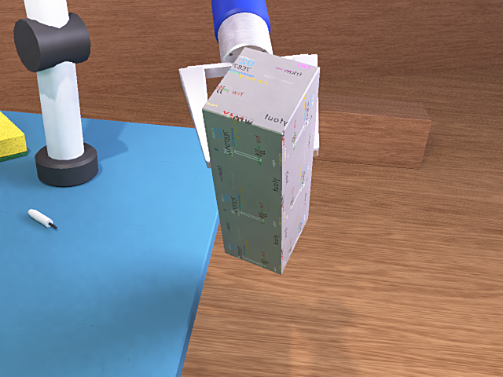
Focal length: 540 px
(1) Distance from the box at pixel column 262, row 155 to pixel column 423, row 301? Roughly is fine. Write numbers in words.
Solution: One hundred fifty-six centimetres.
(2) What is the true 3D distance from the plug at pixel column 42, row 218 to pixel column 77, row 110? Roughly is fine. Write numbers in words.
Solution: Sixteen centimetres.
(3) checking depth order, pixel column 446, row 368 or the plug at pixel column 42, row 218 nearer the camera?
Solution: The plug at pixel column 42, row 218.
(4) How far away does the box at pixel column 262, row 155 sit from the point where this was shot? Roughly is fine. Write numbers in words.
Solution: Forty centimetres.
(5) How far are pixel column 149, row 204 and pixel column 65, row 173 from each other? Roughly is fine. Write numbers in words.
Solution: Twelve centimetres.
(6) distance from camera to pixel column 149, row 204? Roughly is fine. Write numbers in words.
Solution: Seventy-two centimetres.
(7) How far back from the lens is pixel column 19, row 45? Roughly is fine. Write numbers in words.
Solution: Sixty-seven centimetres.
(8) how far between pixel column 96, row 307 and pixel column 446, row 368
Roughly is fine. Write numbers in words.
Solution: One hundred thirty centimetres.
